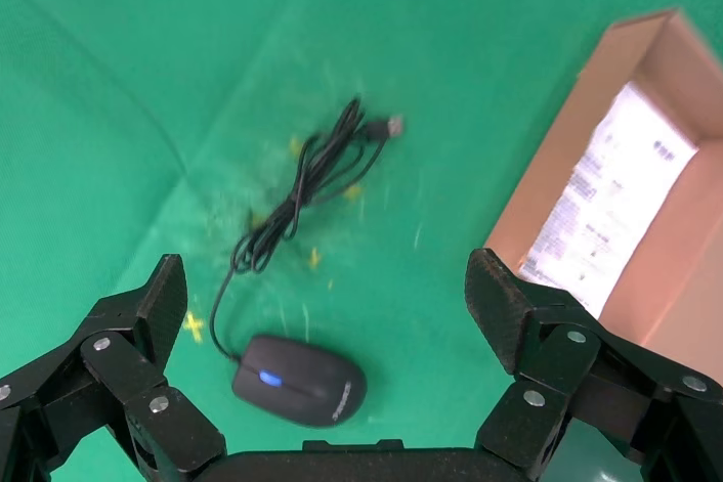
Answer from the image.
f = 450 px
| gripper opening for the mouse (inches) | 2.3 |
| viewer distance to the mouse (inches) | 13.1 |
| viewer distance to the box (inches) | 15.9 |
